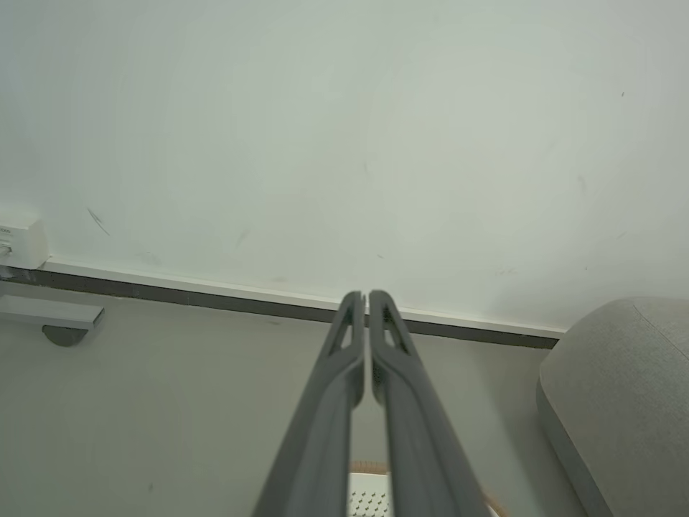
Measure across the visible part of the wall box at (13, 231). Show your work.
Real size ≈ 10.0 cm
Opposite edges: (13, 212), (13, 266)
Apparent size = 266 - 212 = 54 px
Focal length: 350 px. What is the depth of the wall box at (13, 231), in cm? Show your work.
Distance = focal length × real size / apparent size = 350 × 10.0 / 54 = 64.8 cm
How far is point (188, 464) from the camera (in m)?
0.510
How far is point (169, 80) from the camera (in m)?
0.526
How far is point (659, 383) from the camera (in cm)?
45.9
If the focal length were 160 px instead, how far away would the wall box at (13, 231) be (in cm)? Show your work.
Distance = focal length × real size / apparent size = 160 × 10.0 / 54 = 29.6 cm
